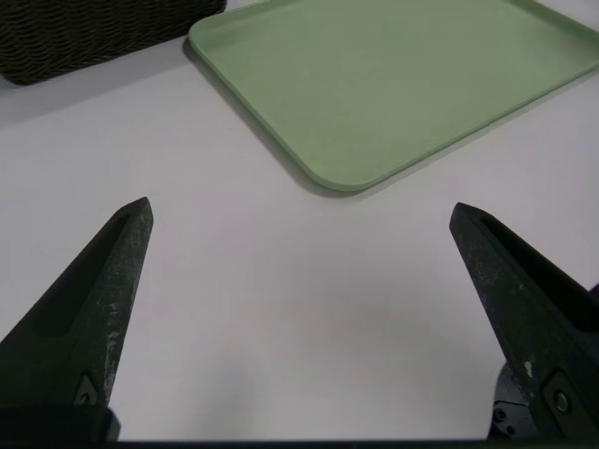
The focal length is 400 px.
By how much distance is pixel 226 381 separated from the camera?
0.225 metres

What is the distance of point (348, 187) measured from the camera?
0.301 metres

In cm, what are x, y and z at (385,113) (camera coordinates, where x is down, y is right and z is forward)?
(-9.9, 7.6, 36.5)

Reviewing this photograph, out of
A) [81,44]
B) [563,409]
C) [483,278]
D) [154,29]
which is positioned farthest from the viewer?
[154,29]

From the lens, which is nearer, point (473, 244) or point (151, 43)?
point (473, 244)

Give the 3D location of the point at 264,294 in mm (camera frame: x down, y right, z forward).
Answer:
(45, -23, 257)

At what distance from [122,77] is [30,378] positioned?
1.228ft

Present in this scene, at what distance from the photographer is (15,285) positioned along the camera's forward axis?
24.5 centimetres

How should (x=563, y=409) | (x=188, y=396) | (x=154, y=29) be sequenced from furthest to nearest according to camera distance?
(x=154, y=29) > (x=188, y=396) > (x=563, y=409)

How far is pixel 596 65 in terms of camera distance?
426 mm

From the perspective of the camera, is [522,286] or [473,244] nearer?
[522,286]

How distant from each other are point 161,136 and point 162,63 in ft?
0.344

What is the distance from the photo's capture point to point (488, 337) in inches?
10.04

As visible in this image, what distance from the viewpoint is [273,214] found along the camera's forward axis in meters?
0.294

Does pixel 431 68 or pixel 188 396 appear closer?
pixel 188 396

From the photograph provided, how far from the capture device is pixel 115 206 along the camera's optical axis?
287mm

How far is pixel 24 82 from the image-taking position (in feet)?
1.160

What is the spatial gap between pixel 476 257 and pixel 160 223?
223 millimetres

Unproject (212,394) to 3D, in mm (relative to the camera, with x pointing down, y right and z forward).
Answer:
(95, -49, 219)

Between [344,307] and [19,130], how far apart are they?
305 millimetres

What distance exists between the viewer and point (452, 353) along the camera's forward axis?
0.247m

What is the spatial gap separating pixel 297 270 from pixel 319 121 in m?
0.146

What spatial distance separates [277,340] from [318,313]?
1.22 inches
